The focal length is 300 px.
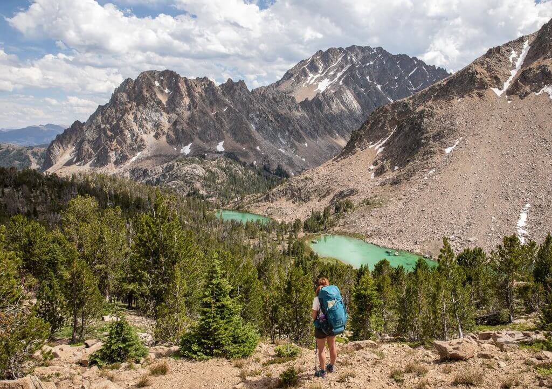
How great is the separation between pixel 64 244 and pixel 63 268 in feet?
41.6

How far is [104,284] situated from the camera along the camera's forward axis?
40.5 metres

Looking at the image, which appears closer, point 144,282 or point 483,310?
point 144,282

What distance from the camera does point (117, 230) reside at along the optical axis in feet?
194

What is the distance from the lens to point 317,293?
39.4 feet

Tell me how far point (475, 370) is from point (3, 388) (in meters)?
18.6

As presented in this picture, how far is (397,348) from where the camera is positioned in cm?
1753

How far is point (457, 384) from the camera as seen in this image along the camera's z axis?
11.7 m

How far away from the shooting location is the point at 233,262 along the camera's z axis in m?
50.6

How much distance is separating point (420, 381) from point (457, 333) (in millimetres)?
34812

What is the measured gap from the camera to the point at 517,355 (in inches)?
569

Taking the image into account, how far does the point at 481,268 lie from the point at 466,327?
14.8 metres

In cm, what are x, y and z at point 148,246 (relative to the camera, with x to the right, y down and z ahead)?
(-1312, 535, 3134)

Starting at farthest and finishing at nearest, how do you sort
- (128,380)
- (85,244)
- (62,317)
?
(85,244) > (62,317) > (128,380)

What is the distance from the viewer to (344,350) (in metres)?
17.3

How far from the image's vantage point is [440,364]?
14000 millimetres

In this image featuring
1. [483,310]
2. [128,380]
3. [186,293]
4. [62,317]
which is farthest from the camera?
[483,310]

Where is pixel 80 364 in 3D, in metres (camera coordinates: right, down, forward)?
(-11.63, 10.10, 18.08)

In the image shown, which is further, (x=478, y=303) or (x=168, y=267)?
(x=478, y=303)

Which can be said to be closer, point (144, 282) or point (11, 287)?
point (11, 287)

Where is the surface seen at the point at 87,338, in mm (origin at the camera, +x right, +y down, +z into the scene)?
(-17625, 13490, 28484)

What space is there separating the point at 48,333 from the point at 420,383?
1875cm

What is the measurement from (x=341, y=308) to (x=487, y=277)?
166ft
